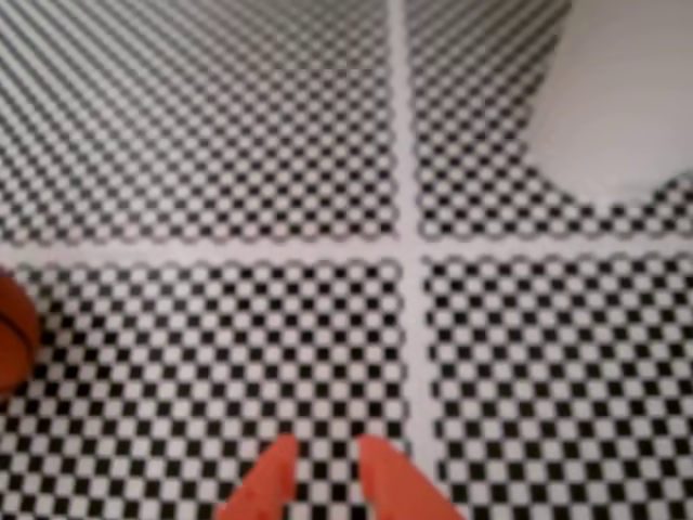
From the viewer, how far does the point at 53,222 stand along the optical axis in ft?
0.51

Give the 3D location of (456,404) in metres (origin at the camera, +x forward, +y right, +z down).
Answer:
(0.132, 0.039, 0.049)

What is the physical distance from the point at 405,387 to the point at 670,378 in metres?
0.09

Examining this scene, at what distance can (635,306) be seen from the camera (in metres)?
0.14

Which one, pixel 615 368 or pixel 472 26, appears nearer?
pixel 615 368

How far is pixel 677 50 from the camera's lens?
3.42 inches

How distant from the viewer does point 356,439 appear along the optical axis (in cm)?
13.1

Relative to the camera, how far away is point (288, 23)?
0.581 feet

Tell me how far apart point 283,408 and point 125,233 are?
9.5cm

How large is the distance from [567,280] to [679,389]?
51 mm

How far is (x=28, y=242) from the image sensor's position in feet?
0.50

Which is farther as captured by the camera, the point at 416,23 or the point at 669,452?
the point at 416,23

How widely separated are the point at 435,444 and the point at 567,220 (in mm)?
99

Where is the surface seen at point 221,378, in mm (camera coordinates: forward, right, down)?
(138, -45, 41)

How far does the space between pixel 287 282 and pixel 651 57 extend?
128 millimetres

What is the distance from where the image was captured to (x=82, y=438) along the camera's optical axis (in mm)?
132

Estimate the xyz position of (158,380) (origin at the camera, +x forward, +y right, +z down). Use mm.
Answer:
(138, -68, 42)

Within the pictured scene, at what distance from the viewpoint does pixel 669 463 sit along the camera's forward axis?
123mm

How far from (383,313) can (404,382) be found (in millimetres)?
26

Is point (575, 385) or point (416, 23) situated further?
point (416, 23)

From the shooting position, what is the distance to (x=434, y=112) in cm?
16.2
